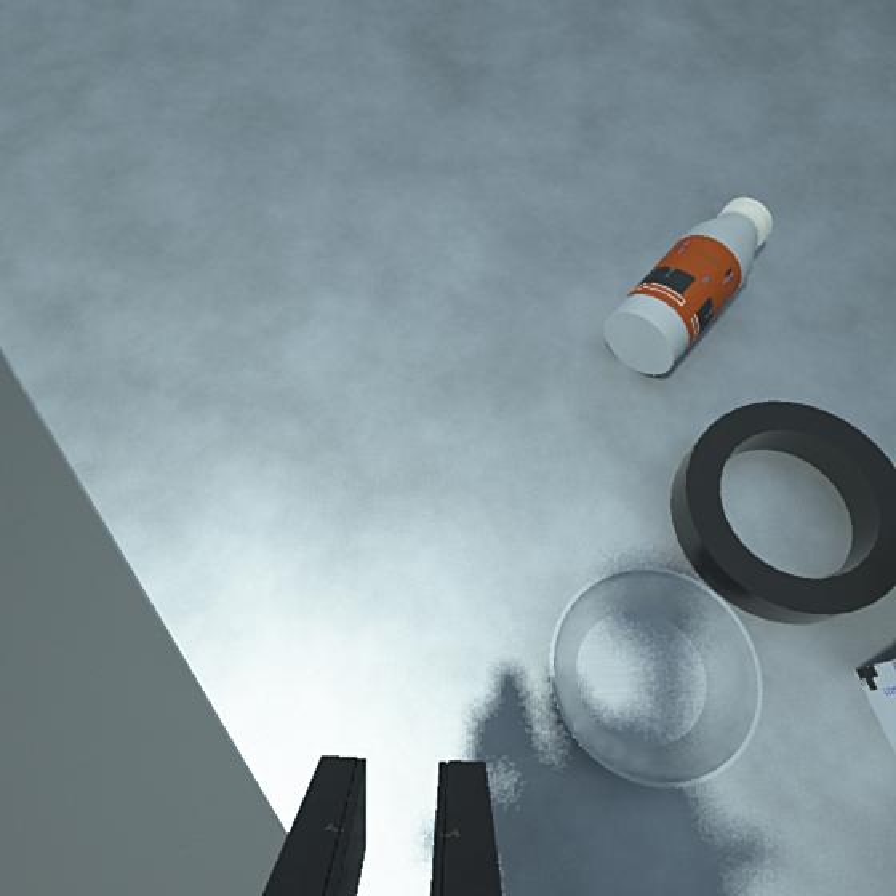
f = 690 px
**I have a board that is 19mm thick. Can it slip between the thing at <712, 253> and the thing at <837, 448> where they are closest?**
yep

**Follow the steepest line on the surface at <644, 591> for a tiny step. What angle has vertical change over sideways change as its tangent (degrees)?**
53

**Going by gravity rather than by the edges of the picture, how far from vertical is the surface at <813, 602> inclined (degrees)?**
90

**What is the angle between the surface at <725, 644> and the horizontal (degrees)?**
57

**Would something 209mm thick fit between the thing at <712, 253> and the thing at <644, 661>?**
nope

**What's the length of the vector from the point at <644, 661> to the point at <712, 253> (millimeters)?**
216

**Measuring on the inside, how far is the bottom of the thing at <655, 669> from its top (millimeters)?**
23

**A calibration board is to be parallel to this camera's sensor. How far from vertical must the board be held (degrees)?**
65

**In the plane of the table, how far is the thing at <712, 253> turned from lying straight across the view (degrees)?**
49

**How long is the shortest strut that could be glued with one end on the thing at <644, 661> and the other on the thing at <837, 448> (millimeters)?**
13

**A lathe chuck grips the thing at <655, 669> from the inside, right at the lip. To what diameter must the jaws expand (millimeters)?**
88

